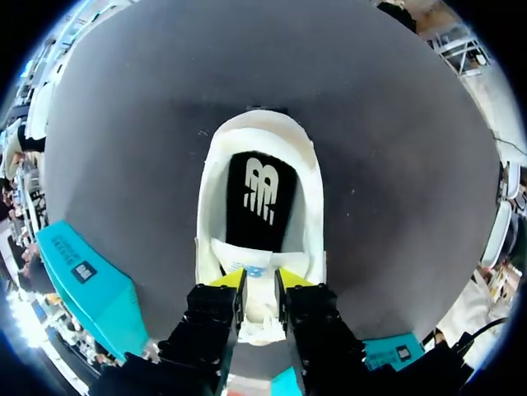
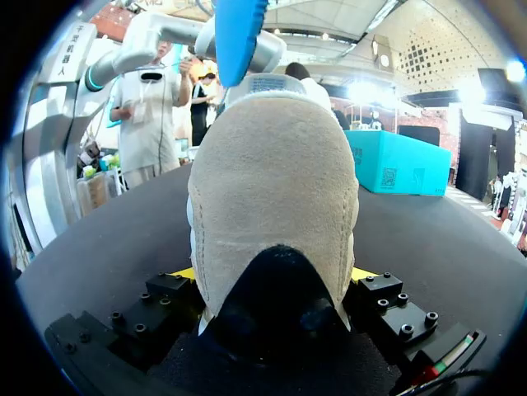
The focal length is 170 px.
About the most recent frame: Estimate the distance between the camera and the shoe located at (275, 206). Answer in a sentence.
Relative to the camera, the shoe located at (275, 206) sits at a depth of 58 millimetres.
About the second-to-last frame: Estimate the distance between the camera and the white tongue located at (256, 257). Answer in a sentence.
In camera coordinates, the white tongue located at (256, 257) has a depth of 107 millimetres.
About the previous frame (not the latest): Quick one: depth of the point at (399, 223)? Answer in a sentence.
The range from the camera to the point at (399, 223) is 189 millimetres.
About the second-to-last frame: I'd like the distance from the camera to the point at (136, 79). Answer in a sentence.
The range from the camera to the point at (136, 79) is 166 millimetres.
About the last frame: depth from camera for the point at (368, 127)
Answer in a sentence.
The range from the camera to the point at (368, 127) is 3969 millimetres.
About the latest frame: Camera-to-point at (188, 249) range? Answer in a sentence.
The estimated depth of the point at (188, 249) from the camera is 164 millimetres.
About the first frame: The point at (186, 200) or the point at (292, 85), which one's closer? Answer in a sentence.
Looking at the point at (292, 85) and the point at (186, 200), the camera sits closer to the point at (292, 85).
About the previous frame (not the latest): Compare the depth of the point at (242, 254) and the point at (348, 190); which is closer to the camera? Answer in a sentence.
Out of the point at (242, 254) and the point at (348, 190), closest to the camera is the point at (242, 254).
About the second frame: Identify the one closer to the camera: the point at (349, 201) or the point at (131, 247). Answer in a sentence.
Between the point at (349, 201) and the point at (131, 247), the one that comes first in depth is the point at (349, 201).
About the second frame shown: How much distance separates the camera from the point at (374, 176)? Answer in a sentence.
In camera coordinates, the point at (374, 176) has a depth of 335 millimetres.
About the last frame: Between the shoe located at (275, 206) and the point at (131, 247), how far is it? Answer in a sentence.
The real-world distance between the point at (131, 247) and the shoe located at (275, 206) is approximately 207 millimetres.
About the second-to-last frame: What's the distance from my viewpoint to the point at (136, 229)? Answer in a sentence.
The depth of the point at (136, 229) is 226 millimetres.
